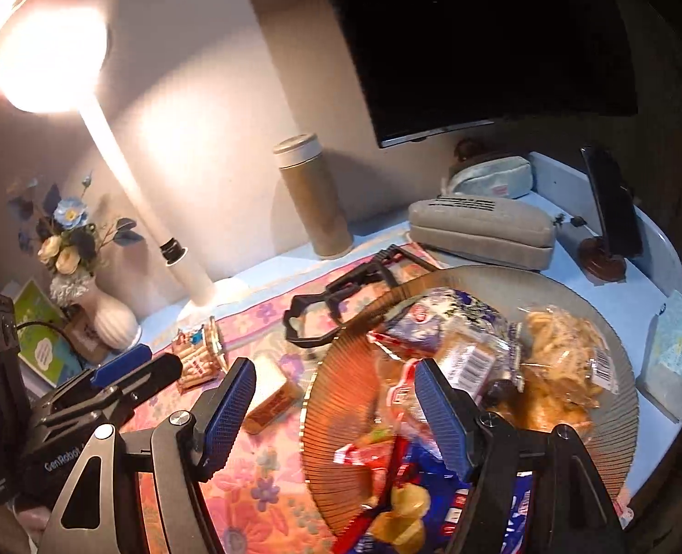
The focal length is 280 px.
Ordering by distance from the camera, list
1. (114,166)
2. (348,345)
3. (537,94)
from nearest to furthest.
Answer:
(348,345)
(114,166)
(537,94)

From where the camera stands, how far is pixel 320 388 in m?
0.214

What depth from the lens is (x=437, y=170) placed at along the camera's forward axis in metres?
0.499

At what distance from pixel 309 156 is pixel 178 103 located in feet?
0.766

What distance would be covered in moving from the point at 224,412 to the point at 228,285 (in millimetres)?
427

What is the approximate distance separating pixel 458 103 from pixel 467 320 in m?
0.327

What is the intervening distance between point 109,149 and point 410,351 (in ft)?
1.459

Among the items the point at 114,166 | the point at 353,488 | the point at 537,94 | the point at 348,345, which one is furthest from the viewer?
the point at 537,94

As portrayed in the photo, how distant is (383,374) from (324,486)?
10.4 centimetres

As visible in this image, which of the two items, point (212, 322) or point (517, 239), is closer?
point (517, 239)

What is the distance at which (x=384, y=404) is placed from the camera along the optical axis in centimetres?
19.9

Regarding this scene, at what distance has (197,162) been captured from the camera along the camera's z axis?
0.388m

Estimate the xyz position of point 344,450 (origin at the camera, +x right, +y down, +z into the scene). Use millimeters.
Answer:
(3, 127, 180)

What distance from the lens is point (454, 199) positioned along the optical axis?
0.361m

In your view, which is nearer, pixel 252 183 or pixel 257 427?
pixel 257 427

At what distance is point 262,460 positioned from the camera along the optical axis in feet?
0.773

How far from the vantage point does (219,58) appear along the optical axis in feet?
0.985

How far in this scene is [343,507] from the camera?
0.147m

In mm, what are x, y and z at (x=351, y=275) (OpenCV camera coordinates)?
(14, -2, 373)

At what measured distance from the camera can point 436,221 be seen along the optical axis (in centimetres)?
36.3

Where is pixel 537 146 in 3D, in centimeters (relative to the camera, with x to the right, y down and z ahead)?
(44.2, -29.7, 46.9)

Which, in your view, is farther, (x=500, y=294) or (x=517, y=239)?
(x=517, y=239)

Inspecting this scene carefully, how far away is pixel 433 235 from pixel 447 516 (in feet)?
1.108
